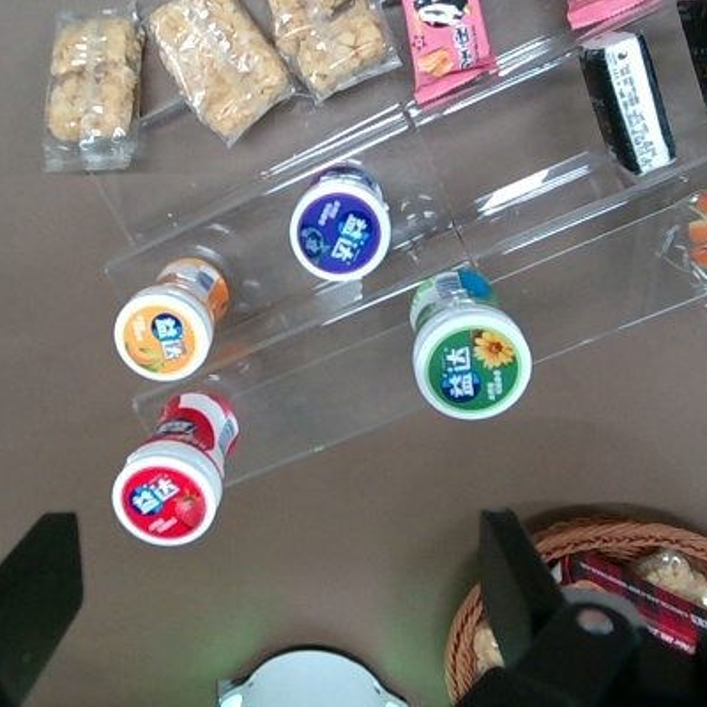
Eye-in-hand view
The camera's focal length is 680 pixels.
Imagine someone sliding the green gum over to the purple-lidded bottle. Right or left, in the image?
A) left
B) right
A)

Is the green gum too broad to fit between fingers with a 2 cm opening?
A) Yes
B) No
A)

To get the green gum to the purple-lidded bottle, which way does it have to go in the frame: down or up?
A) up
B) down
A)

